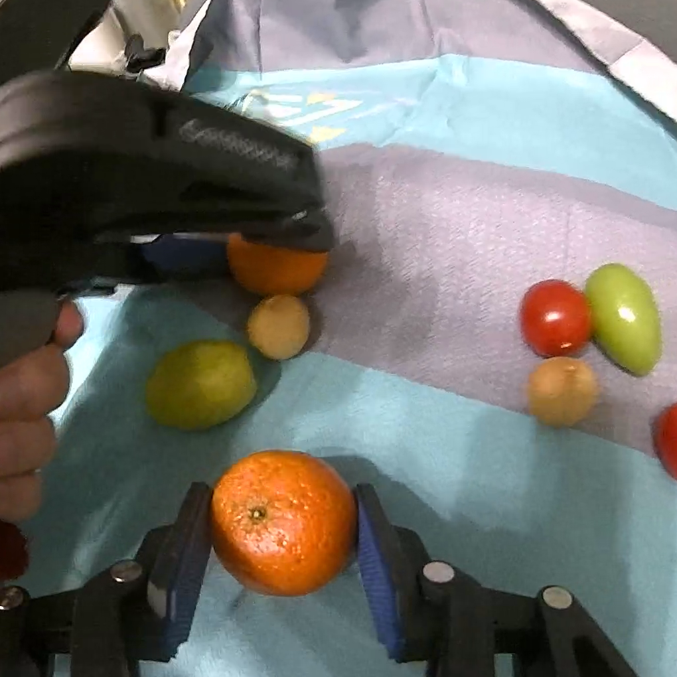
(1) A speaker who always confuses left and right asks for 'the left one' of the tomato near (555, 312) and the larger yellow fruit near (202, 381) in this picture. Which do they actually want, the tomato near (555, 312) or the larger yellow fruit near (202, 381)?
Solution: the tomato
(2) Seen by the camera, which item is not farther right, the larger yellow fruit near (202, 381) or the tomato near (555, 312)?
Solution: the larger yellow fruit
